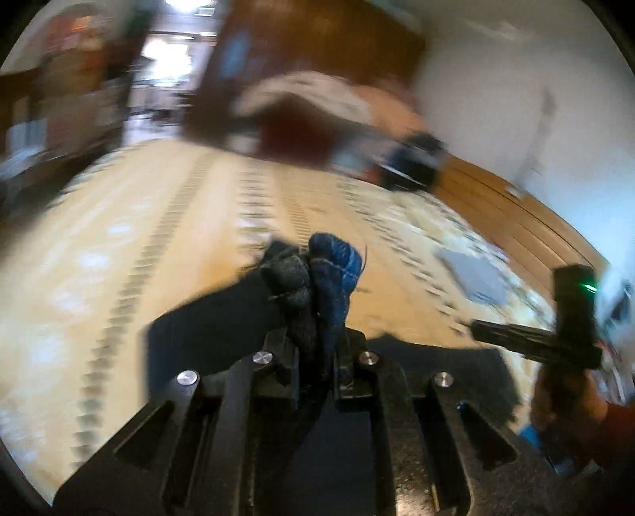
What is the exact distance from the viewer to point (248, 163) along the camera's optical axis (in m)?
1.017

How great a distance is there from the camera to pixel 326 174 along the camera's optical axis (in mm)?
1389

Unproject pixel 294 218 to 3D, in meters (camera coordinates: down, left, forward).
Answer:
(-0.099, 0.057, 0.695)

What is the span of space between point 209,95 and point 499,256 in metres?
2.232

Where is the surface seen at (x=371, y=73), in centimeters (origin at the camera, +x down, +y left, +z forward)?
(-163.4, -51.8, 173.6)

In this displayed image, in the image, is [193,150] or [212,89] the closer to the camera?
[193,150]

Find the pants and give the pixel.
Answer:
(329, 273)

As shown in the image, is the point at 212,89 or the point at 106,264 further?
the point at 212,89

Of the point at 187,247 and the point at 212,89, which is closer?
the point at 187,247

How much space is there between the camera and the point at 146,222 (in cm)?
40.2

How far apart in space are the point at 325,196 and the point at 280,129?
2.411 feet

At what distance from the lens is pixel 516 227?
1.042m

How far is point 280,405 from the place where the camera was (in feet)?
0.210

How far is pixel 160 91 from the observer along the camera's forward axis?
2.885 metres

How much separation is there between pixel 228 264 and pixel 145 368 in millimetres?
245

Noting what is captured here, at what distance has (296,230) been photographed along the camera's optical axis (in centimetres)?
64.1

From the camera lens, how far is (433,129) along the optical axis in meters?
1.757

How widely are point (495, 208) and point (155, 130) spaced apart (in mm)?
4312
